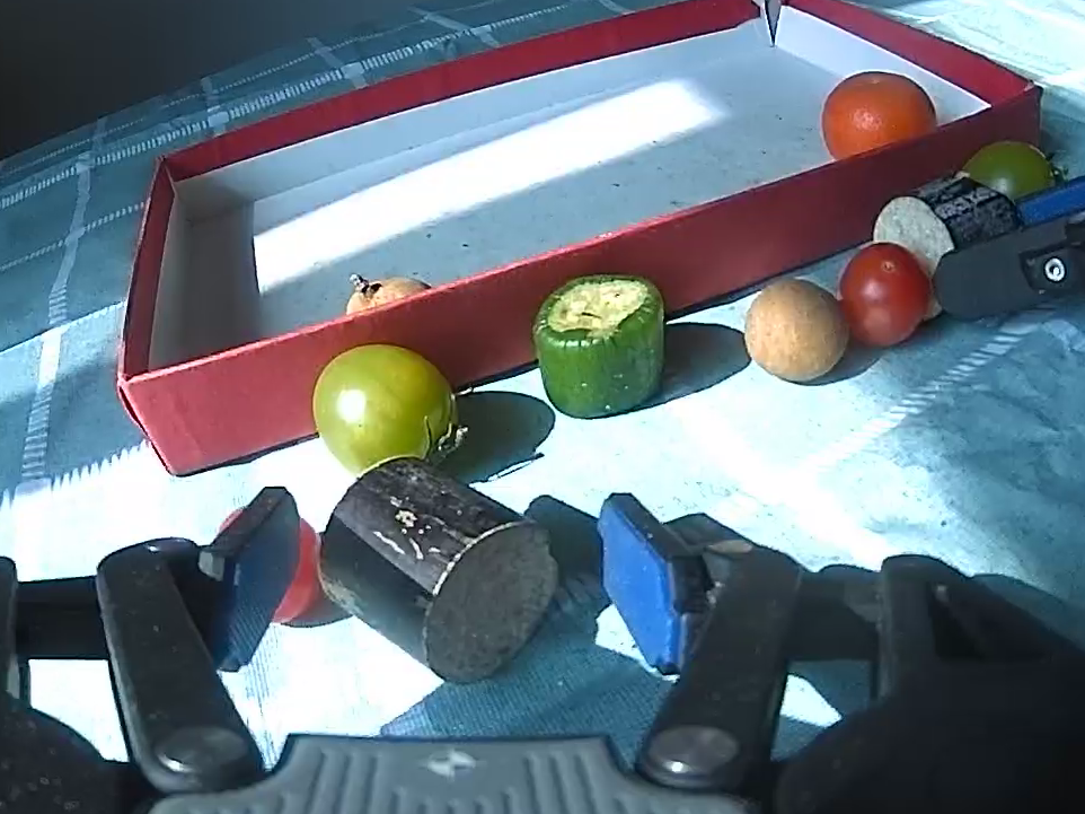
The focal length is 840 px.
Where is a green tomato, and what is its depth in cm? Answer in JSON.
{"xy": [381, 400], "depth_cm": 18.8}
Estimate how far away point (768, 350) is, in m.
0.20
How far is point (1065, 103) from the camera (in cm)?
28.7
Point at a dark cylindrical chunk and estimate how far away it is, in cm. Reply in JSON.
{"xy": [425, 558], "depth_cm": 13.3}
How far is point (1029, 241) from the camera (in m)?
0.15
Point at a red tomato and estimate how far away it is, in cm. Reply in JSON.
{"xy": [882, 288], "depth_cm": 18.8}
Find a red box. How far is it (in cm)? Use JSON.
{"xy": [494, 176], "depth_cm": 33.5}
